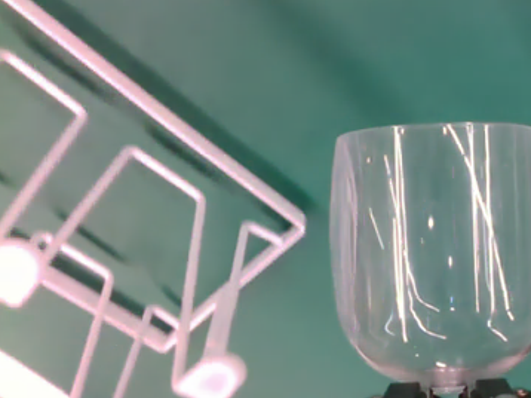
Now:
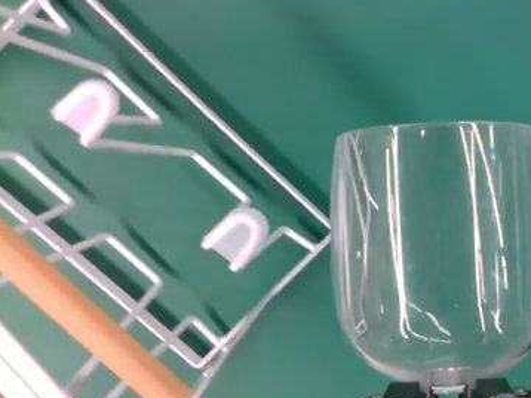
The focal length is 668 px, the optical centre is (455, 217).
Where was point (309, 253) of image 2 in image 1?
[277, 248]
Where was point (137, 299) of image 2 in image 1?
[98, 289]
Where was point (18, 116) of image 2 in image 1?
out of view
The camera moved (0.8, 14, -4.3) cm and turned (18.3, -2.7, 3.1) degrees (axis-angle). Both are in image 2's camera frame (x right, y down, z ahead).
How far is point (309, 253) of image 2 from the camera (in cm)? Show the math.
Match in image 1: (277, 248)
Lens distortion: small
Corrected for the turn = (277, 248) rotated by (-18.3, 2.7, -3.1) degrees = (307, 481)
Shift in y = 481 - 253 = 228 px
Pixels from centre = 481 - 217 = 264 px
Depth = (focal length * move down - pixels from centre * move ahead) / shift = (668 * 14 - 264 * (-4.3)) / 228 = (9352 - (-1135.2)) / 228 = 10487.2 / 228 = 46.0 cm
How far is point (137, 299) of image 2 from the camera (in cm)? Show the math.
Match in image 1: (98, 289)
Lens distortion: small
Corrected for the turn = (98, 289) rotated by (-18.3, 2.7, -3.1) degrees = (117, 537)
Shift in y = 537 - 299 = 238 px
Pixels from centre = 537 - 217 = 320 px
Depth = (focal length * move down - pixels from centre * move ahead) / shift = (668 * 14 - 320 * (-4.3)) / 238 = (9352 - (-1376)) / 238 = 10728 / 238 = 45.1 cm
